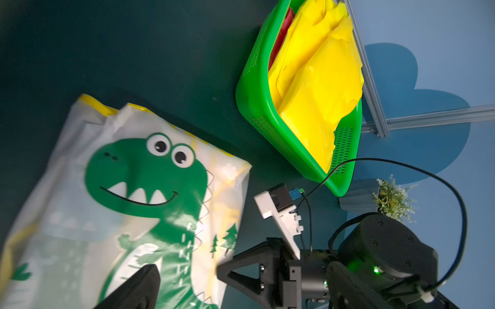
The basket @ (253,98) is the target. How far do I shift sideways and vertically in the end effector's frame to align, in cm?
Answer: 1.1 cm right / 5.3 cm up
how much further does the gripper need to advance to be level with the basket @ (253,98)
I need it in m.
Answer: 0.180 m
